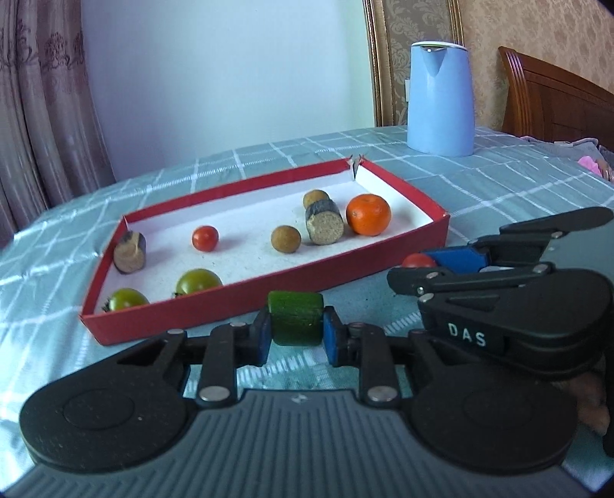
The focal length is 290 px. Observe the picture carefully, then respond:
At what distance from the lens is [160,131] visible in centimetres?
108.3

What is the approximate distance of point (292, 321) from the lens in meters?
0.140

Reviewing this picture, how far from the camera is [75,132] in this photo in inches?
35.51

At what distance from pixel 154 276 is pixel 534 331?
284mm

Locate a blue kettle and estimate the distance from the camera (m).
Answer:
[439, 98], 0.443 m

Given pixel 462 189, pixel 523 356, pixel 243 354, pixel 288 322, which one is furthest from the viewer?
pixel 462 189

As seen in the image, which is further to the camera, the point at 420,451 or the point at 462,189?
the point at 462,189

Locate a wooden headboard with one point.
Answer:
(553, 96)

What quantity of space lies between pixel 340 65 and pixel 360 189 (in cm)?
88.3

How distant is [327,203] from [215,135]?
1.019 metres

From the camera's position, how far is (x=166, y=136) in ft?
3.602

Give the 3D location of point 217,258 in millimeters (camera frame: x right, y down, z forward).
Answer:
(-78, 15, 265)

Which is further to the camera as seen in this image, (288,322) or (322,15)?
(322,15)

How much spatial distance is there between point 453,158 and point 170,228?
0.493 meters

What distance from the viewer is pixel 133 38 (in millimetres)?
835

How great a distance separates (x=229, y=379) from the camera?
6.7cm

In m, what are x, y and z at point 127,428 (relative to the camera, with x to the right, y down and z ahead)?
(-0.036, 0.039, 0.042)

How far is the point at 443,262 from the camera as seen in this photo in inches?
6.99

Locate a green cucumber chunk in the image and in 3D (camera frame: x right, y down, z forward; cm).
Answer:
[296, 317], at (-0.1, 3.8, 14.0)

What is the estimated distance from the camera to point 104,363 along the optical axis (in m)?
0.063
